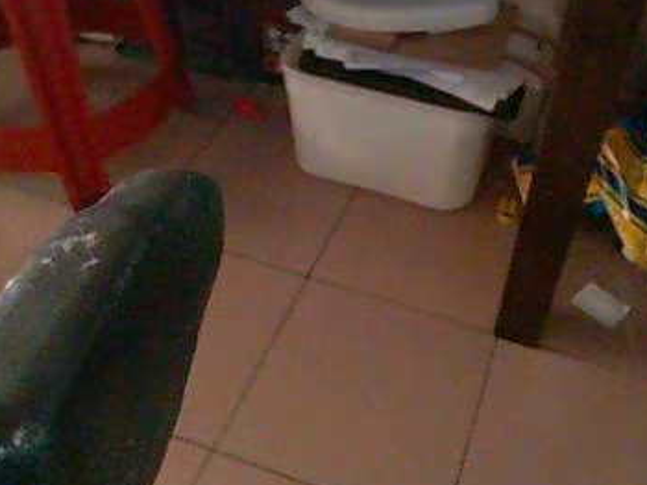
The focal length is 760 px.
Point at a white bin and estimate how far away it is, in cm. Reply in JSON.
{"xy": [415, 152], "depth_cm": 107.9}
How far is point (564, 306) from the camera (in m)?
1.029
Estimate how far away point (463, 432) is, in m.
0.889
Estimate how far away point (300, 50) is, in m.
1.062
